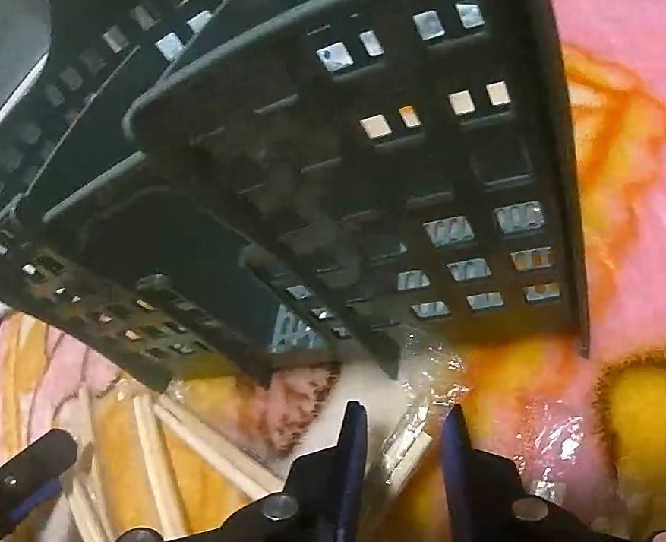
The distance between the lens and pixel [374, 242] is 93 millimetres.
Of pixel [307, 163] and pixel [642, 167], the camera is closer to pixel [307, 163].
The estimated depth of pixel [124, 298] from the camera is 123 millimetres.
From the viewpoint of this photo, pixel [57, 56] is 135 millimetres away.
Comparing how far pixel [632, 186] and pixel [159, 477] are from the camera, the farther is pixel [159, 477].
